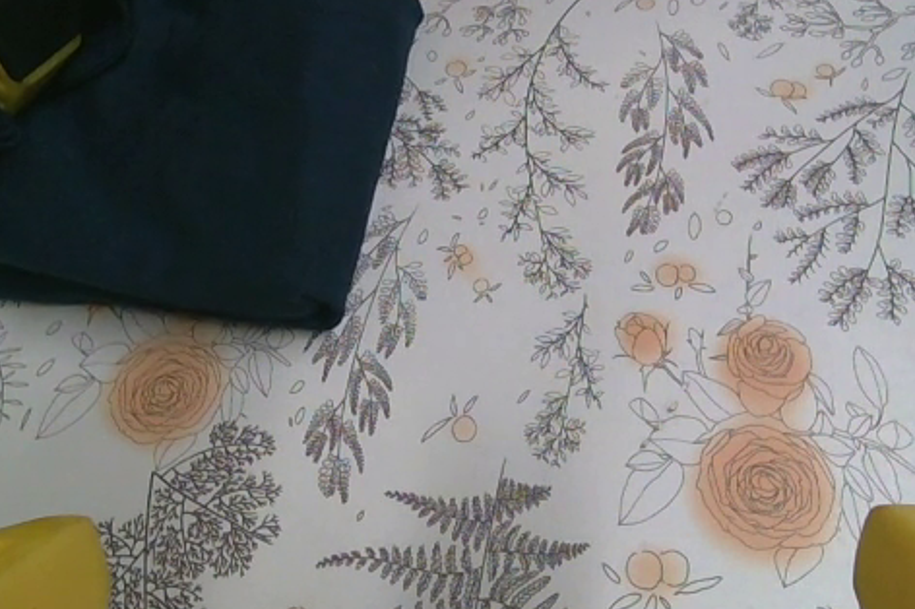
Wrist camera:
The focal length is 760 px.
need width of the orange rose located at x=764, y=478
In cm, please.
3.8 centimetres
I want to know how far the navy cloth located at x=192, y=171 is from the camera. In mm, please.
271 millimetres
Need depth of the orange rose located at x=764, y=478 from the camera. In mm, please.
219 millimetres
